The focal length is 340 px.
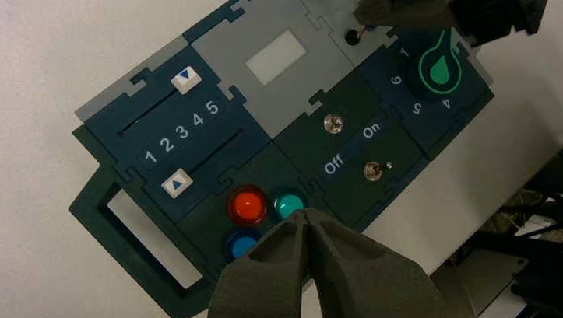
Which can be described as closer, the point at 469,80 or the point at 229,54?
the point at 229,54

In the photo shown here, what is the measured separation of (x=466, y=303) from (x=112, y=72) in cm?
57.8

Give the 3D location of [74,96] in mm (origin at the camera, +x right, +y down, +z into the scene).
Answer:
(-198, -60, 321)

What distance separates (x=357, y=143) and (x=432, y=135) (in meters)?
0.074

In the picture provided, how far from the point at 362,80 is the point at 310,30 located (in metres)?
0.062

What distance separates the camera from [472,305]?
1.644ft

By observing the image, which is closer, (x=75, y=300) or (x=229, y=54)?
(x=229, y=54)

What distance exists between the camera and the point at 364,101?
29.1 centimetres

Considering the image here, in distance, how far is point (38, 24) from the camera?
0.319m

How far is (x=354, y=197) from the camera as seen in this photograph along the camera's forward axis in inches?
11.12

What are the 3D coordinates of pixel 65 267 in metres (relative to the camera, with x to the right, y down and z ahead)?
(-0.200, 0.101, 0.310)

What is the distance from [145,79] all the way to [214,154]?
2.99 inches

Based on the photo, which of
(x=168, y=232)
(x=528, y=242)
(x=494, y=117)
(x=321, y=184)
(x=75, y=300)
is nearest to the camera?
(x=168, y=232)

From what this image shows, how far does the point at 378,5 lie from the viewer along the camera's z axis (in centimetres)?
22.6

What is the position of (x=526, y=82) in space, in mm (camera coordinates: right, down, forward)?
(322, -100, 438)

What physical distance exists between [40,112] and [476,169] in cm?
47.9

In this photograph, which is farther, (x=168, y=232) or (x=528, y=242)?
(x=528, y=242)

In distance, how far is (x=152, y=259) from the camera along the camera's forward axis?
0.254 meters

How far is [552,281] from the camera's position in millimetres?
386

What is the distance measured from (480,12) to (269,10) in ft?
0.575

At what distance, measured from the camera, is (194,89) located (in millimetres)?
260

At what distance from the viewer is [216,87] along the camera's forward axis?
0.264 meters

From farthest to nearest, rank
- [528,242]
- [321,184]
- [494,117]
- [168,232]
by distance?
[528,242] → [494,117] → [321,184] → [168,232]
